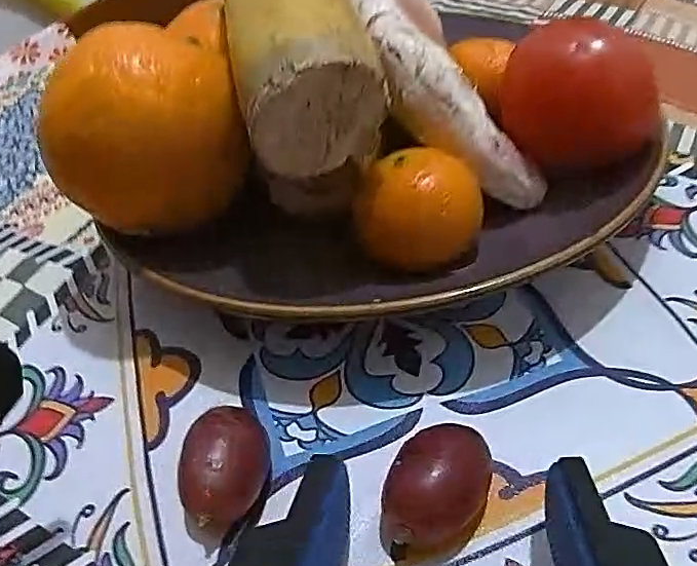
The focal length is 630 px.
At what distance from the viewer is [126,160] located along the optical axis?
0.150 meters

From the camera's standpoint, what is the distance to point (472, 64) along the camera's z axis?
7.91 inches

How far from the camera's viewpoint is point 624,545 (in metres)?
0.081

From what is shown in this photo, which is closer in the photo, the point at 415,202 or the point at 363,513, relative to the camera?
the point at 363,513

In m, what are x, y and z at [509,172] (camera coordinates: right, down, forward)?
(0.044, -0.031, 0.169)

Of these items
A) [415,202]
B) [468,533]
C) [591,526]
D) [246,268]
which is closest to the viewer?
[591,526]

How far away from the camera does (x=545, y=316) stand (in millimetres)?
167

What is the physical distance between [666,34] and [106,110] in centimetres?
80.5

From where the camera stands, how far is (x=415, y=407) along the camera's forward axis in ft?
0.489

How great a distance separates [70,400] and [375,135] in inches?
4.33

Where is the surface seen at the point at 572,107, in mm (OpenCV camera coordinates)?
(61, -50, 164)

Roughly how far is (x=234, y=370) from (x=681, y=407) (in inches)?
4.54

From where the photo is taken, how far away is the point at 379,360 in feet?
0.528

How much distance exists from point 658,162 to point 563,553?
121 mm

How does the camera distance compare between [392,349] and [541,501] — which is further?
[392,349]

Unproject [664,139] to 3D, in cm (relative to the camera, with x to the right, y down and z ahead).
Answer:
(9.6, -4.6, 17.5)

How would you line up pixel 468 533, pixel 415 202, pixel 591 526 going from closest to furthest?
pixel 591 526 → pixel 468 533 → pixel 415 202

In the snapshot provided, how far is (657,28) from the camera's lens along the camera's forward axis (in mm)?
739

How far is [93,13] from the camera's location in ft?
2.422

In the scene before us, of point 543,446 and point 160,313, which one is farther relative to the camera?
point 160,313

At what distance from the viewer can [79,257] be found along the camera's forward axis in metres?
0.215

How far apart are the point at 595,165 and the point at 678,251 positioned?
0.038m

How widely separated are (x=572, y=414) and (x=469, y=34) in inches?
7.34
